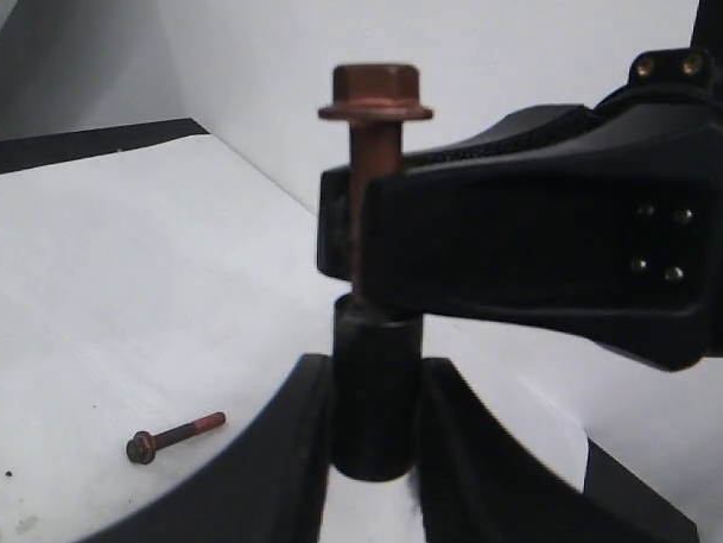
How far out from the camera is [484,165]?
9.8 centimetres

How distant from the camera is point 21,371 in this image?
14.84 inches

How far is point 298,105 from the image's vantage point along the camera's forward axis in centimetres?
69.1

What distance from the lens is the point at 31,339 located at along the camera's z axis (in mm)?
398

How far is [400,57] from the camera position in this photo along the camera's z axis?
0.61 meters

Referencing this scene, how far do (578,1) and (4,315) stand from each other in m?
0.53

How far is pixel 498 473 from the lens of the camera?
0.252 ft

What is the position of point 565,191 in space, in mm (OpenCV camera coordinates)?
(37, -15, 107)

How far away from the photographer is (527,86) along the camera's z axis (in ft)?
1.86

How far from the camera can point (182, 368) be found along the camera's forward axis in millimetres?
447

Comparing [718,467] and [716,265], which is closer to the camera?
[716,265]

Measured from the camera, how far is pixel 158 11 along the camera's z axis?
2.391 feet

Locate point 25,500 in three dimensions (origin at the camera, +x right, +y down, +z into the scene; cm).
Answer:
(-17.9, 12.2, 32.4)

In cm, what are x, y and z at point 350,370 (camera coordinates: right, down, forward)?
(-0.2, 1.8, 10.7)

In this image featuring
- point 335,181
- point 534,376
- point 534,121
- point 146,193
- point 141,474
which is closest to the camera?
point 335,181

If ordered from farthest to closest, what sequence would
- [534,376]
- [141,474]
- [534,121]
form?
[534,376], [141,474], [534,121]

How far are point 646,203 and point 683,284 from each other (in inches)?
0.67

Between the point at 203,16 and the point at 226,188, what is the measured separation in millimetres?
220

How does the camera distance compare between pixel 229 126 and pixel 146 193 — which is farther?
pixel 229 126

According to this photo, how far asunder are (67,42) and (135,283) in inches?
19.85

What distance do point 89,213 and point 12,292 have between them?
0.12 meters

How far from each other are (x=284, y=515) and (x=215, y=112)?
0.74 m

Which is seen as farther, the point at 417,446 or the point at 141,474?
the point at 141,474
